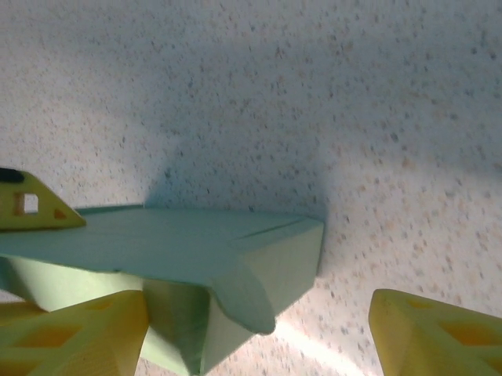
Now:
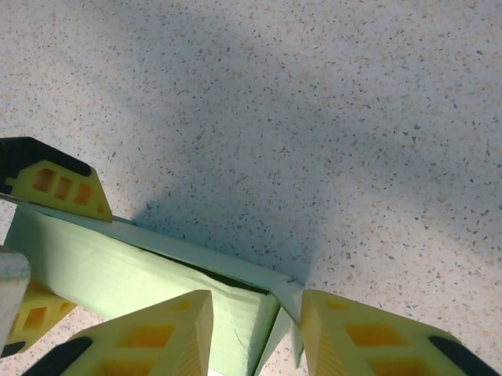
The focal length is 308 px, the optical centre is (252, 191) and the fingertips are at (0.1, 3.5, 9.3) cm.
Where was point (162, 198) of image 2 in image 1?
[177, 161]
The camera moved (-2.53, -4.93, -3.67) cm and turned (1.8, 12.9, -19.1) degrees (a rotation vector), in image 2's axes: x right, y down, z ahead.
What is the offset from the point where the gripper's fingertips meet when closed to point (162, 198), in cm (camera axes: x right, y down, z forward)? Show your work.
In image 1: (177, 161)
Lens distortion: small
With the camera's turn undone = (177, 161) rotated by (-1.8, -12.9, 19.1) degrees = (114, 132)
Parallax in y = 132 - 198 = -66 px
Pixels from centre = 132 - 191 = -59 px
Depth = (focal length * move down - pixels from centre * move ahead) / parallax = (308 * (-4.93) - (-59) * (-3.67)) / (-66) = (-1518.44 - 216.53) / (-66) = -1734.97 / (-66) = 26.3 cm
Right of the camera = (x - centre x) * depth / focal length = (162 - 252) * 26.3 / 308 = -7.7 cm
Down from the camera = (y - centre y) * depth / focal length = (198 - 191) * 26.3 / 308 = 0.6 cm
From the fingertips = (right, down, depth) - fingertips = (-7.7, 0.6, 26.3) - (0.1, 3.5, 9.3) = (-7.8, -2.9, 17.0) cm
Would the fingertips close on that exact spot? no
